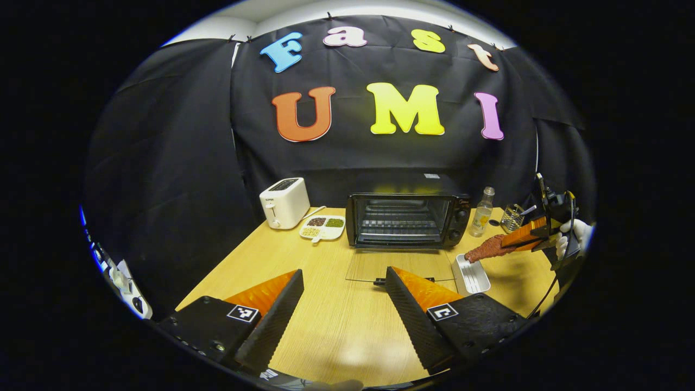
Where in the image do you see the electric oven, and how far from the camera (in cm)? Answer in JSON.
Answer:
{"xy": [407, 220], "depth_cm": 53.0}

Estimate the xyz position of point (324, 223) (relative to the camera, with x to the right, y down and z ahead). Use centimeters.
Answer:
(-7.4, 9.9, 60.8)

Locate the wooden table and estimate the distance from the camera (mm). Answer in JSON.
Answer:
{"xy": [326, 315], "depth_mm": 281}

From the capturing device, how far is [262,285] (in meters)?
0.104

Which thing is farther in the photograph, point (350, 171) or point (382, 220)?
point (350, 171)

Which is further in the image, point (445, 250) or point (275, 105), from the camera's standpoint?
point (275, 105)

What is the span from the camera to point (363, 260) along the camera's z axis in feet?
1.457

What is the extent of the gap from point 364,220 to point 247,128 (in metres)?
0.710

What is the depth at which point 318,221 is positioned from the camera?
0.624 metres

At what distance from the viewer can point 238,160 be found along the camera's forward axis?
0.720 m

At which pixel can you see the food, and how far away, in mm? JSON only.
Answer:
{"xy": [488, 248], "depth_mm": 254}

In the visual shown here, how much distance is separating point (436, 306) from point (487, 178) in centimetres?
92.0

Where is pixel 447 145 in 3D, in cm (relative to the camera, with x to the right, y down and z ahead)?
(46.6, -27.6, 65.9)

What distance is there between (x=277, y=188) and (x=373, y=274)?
0.451m

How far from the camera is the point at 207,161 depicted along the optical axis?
1.850ft

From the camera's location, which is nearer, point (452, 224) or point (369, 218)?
point (452, 224)

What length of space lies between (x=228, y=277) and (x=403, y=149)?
0.841 m

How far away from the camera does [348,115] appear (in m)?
0.676

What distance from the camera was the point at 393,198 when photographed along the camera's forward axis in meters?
0.405

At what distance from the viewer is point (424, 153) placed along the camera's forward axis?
0.691m
